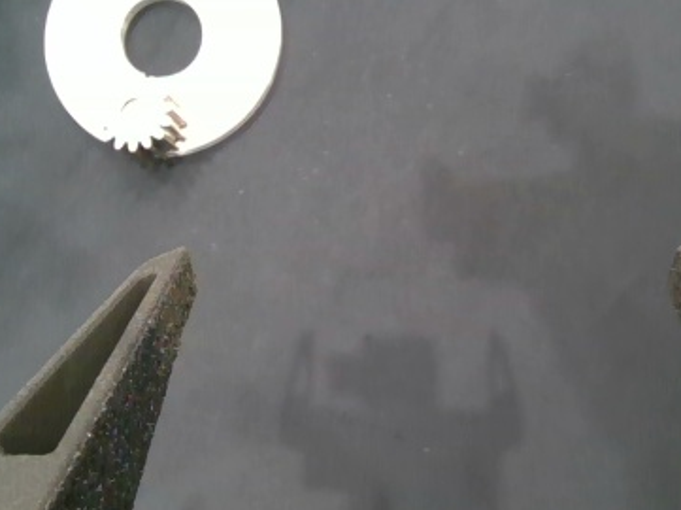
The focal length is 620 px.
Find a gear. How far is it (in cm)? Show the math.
Location: (149, 125)
Opposite edges: (114, 131), (183, 127)
Size in the image = √((183 − 114)² + (131 − 127)²) = 69 px
True size ≈ 4.1 cm
Distance from the camera = focal length × true size / size in the image = 620 × 4.1 / 69 = 36.8 cm
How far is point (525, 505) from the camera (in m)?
0.34
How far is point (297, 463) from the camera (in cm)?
34.8
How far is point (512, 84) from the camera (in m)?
0.35
